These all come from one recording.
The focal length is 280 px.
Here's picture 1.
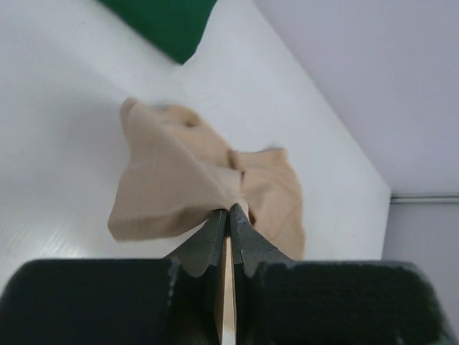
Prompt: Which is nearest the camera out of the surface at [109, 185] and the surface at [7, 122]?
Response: That's the surface at [7, 122].

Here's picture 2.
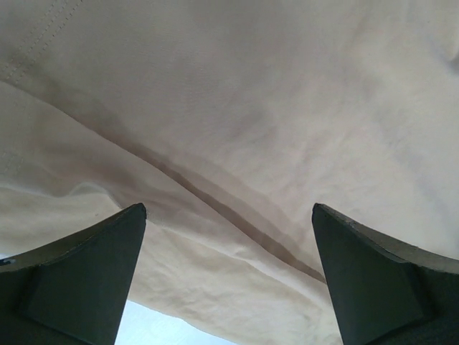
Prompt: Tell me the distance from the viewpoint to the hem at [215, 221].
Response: The hem at [215, 221] sits about 207 millimetres away.

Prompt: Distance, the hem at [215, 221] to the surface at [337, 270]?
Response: Somewhere around 108 millimetres.

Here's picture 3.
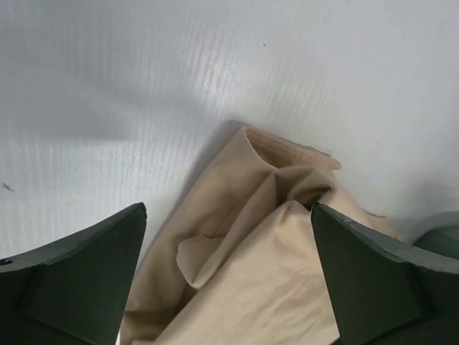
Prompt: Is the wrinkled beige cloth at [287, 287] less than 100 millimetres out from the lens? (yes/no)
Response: No.

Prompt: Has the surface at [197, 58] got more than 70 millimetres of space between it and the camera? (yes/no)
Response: Yes.

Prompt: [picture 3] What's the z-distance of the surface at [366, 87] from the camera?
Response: The surface at [366, 87] sits about 233 millimetres away.

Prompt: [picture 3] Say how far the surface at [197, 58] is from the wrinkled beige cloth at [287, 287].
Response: Estimated: 208 millimetres.

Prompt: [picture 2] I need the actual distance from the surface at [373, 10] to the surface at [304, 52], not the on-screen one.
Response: Roughly 42 millimetres in a straight line.

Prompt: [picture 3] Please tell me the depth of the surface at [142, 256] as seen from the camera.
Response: I'd say 229 millimetres.

